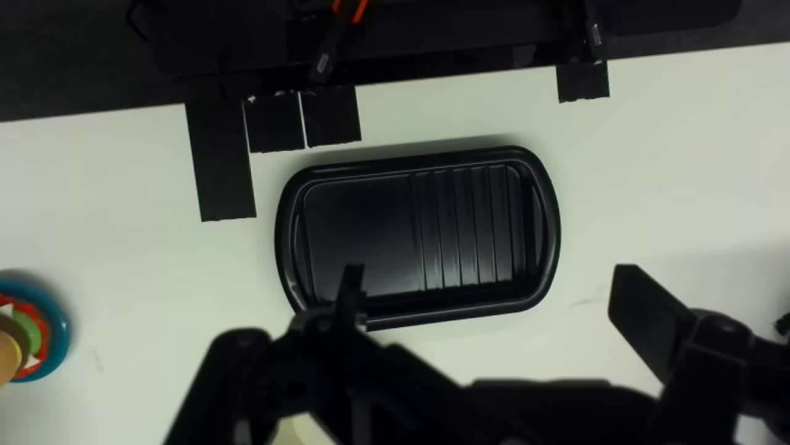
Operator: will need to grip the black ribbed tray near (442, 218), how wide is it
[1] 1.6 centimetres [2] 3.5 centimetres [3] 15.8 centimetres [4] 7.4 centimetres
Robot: [3] 15.8 centimetres
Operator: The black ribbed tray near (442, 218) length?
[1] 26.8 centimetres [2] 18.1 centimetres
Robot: [1] 26.8 centimetres
